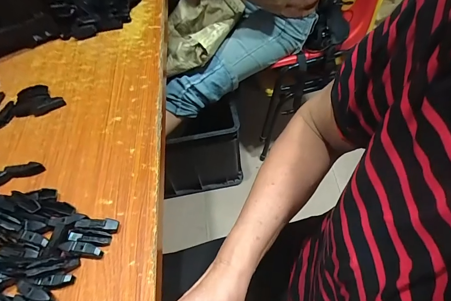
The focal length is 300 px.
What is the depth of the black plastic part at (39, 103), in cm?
51.8
